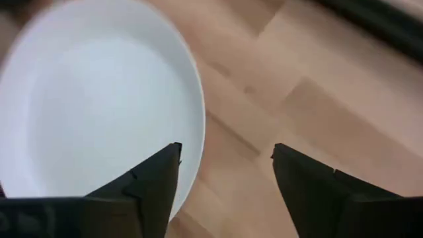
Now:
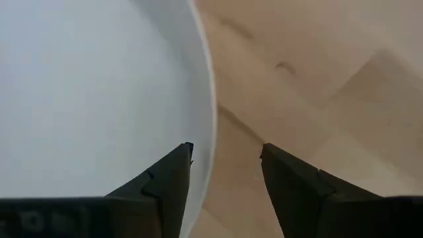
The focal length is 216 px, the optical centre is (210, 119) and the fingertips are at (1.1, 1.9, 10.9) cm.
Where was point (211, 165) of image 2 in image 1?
[201, 157]
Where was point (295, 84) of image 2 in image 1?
[256, 99]
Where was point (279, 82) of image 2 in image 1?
[246, 98]
